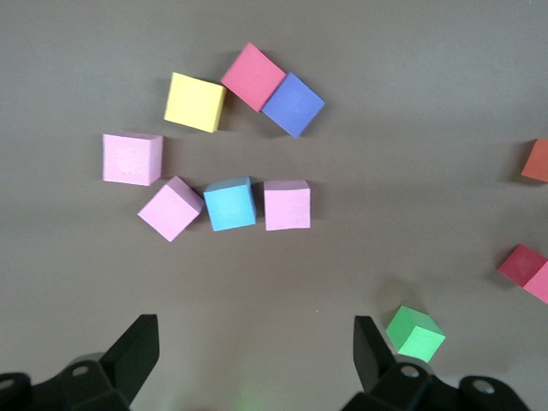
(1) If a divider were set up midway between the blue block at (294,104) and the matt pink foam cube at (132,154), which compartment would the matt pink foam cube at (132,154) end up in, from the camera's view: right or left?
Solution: Left.
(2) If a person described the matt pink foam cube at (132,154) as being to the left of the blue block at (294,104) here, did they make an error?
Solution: No.
